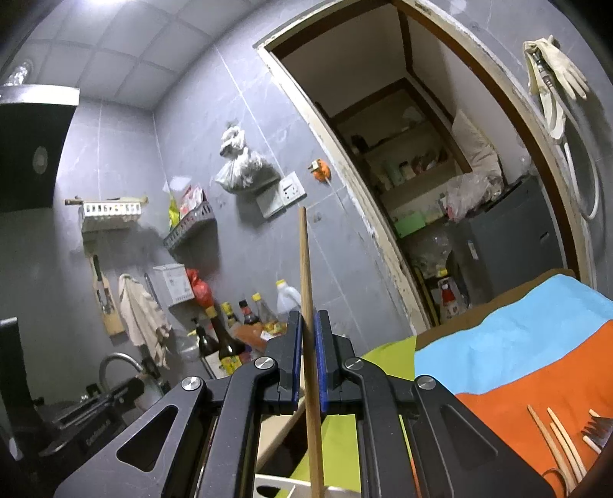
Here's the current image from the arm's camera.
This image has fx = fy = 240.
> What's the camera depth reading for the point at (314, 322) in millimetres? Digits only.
119
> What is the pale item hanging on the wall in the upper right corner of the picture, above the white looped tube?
It is a glove.
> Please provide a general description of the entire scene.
The photo shows a tilted view of a kitchen with grey tiled walls, bottles along a counter and various items hanging on the wall. An open doorway leads to another area with shelves and stored goods. In the foreground, a dark gripper is positioned beside a surface with blue, orange and yellow-green sections.
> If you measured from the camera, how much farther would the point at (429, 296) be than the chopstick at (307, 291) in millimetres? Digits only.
1460
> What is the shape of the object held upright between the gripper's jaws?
It is long, thin and straight, like a slender rod.
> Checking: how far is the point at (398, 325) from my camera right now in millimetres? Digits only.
668
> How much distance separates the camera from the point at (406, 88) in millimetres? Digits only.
1508
